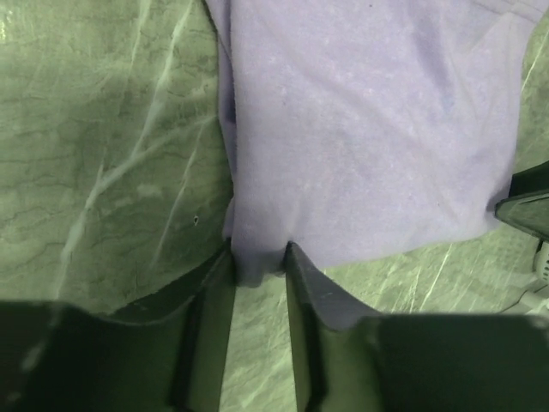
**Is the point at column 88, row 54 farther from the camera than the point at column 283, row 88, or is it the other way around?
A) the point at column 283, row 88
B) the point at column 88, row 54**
A

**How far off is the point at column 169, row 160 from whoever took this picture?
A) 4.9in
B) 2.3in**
A

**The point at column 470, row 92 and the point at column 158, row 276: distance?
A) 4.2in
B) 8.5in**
B

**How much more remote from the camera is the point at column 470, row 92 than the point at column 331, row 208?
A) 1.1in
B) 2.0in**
B

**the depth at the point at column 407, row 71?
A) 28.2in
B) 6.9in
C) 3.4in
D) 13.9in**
B

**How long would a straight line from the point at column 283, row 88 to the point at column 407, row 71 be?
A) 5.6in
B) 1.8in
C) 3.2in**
C

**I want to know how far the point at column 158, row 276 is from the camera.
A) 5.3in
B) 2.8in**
A

